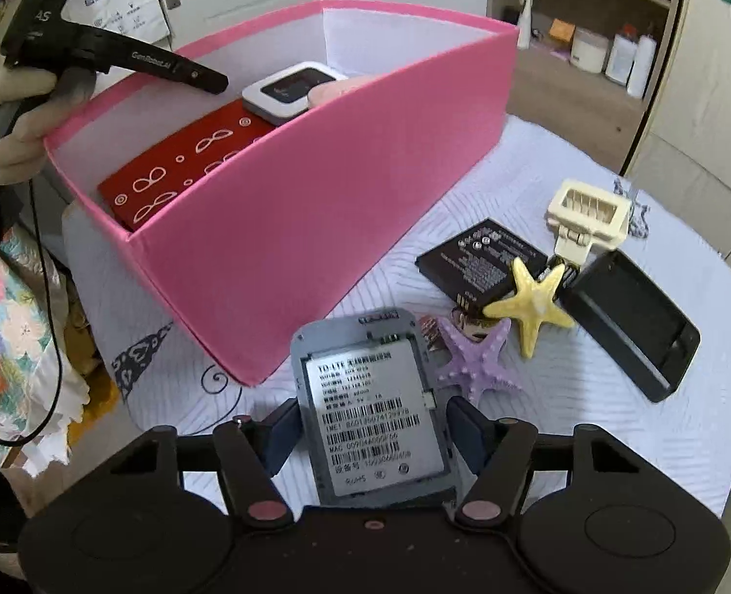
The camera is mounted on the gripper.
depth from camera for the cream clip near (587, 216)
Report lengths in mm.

Maybe 193 millimeters.

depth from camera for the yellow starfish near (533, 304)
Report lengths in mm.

Maybe 173 millimeters.

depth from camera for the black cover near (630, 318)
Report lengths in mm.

Maybe 167 millimeters.

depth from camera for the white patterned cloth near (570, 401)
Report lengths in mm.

Maybe 156 millimeters.

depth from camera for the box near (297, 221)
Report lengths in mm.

Maybe 131 millimeters.

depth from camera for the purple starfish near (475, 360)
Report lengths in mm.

Maybe 166 millimeters.

